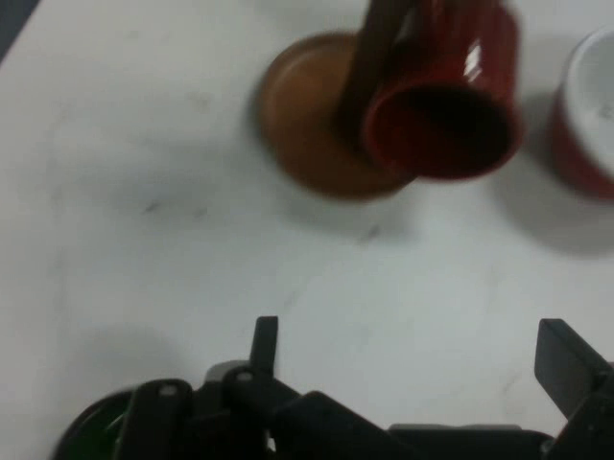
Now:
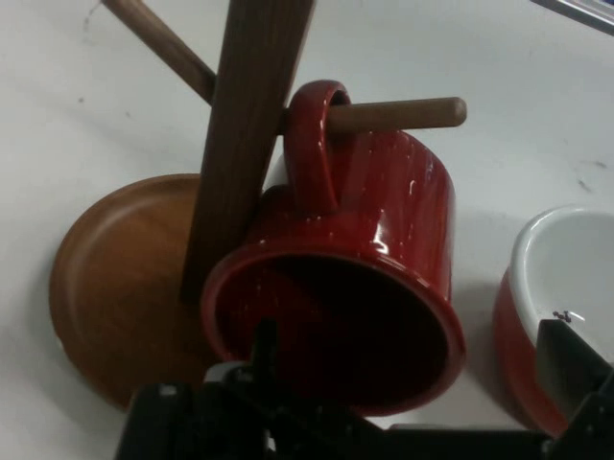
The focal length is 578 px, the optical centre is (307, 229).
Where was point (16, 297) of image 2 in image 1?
[236, 128]
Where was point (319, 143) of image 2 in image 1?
[438, 14]
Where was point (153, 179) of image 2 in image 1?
[307, 39]
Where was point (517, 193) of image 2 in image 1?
[580, 14]
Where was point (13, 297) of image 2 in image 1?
[234, 128]
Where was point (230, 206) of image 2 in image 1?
[378, 57]
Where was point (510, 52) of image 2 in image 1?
out of view
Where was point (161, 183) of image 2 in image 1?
[312, 41]
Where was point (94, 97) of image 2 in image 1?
out of view
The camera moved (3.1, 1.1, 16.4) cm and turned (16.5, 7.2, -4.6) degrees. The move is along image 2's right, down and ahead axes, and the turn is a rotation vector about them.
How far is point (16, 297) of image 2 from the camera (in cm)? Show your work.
In image 1: (236, 128)
Lens distortion: small
With the camera's turn undone = (236, 128) rotated by (-16.5, -7.2, 4.6) degrees = (163, 287)
Shift in x = 163 - 16 = 147 px
Pixels from centre = 163 - 307 = -144 px
Depth = (focal length · move right - pixels from centre · move ahead) / shift = (578 · 3.1 - (-144) · 16.4) / 147 = (1791.8 - (-2361.6)) / 147 = 4153.4 / 147 = 28.3 cm
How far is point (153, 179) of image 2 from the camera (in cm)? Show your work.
In image 1: (307, 39)
Lens distortion: small
With the camera's turn undone = (307, 39) rotated by (-16.5, -7.2, 4.6) degrees = (243, 209)
Shift in x = 243 - 153 = 90 px
Pixels from centre = 243 - 307 = -64 px
Depth = (focal length · move right - pixels from centre · move ahead) / shift = (578 · 3.1 - (-64) · 16.4) / 90 = (1791.8 - (-1049.6)) / 90 = 2841.4 / 90 = 31.6 cm
